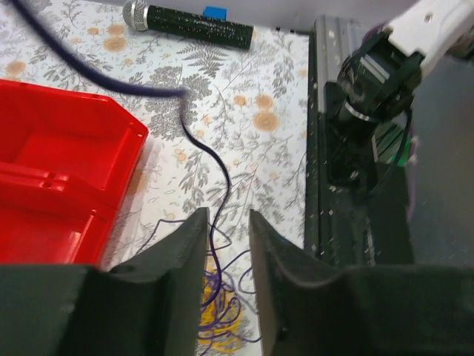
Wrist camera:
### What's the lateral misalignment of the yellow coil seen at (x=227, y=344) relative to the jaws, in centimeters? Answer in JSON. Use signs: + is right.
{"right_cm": -0.2}

